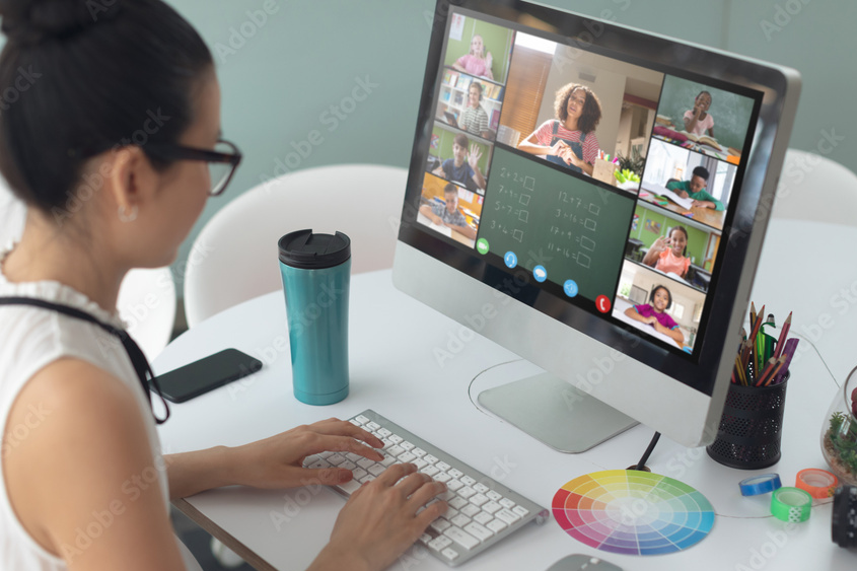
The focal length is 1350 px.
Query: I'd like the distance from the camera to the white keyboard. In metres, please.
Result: 1.37 meters or so.
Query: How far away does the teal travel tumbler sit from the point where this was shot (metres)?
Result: Approximately 1.53 meters.
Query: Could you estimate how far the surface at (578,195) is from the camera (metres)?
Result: Around 1.39 meters.
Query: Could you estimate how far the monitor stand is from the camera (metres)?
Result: Around 1.53 meters.
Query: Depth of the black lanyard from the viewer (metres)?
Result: 1.21 meters from the camera.
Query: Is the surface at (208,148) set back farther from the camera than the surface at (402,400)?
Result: no
